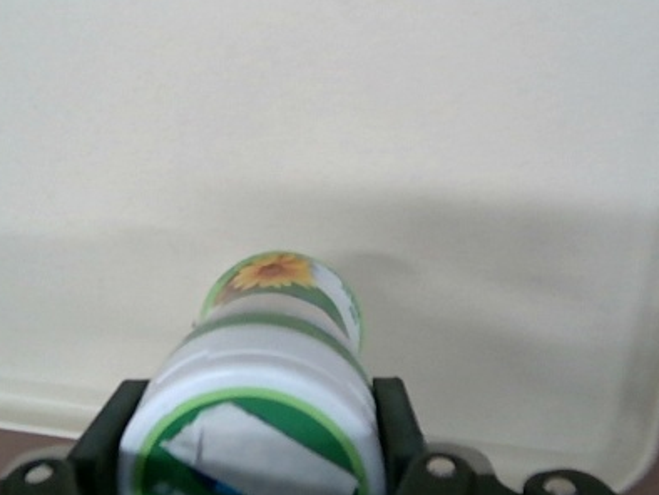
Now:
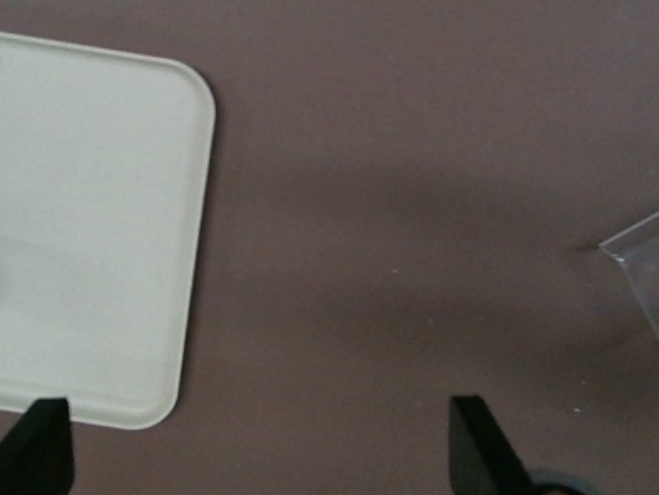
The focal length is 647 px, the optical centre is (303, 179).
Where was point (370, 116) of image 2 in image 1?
out of view
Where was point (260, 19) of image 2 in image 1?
out of view
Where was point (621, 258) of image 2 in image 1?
out of view
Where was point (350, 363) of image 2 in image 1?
out of view
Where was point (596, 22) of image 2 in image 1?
out of view
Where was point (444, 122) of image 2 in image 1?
out of view
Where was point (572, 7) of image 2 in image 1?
out of view
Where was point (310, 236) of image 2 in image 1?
out of view
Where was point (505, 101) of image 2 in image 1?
out of view
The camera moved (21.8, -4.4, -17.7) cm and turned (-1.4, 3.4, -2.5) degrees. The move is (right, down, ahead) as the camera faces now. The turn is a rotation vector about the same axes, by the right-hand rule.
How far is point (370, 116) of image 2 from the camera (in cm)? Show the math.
In image 1: out of view, so can't triangulate
Depth ≈ 43.0 cm
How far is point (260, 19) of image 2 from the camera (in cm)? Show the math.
In image 1: out of view, so can't triangulate
Depth ≈ 41.7 cm
